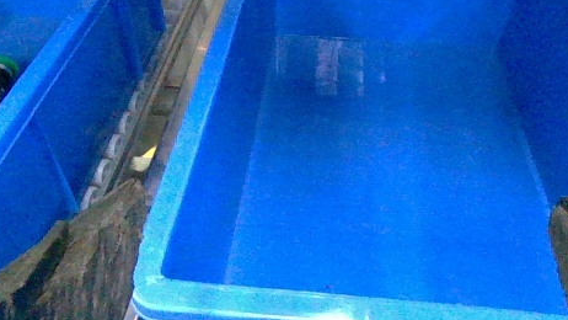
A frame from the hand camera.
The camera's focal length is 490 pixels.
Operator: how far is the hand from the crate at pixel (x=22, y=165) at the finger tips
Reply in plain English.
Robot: Something like 13.3 inches.
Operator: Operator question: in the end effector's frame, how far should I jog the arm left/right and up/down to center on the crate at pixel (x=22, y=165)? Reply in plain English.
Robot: It's 8.4 inches to the left and 6.2 inches down.
